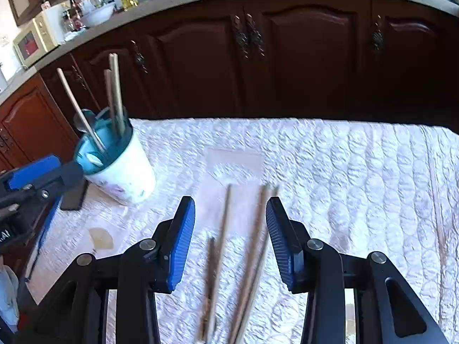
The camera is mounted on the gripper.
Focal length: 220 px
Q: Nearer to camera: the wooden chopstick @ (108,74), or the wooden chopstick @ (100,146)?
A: the wooden chopstick @ (108,74)
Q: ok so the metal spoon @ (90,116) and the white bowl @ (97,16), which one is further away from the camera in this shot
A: the white bowl
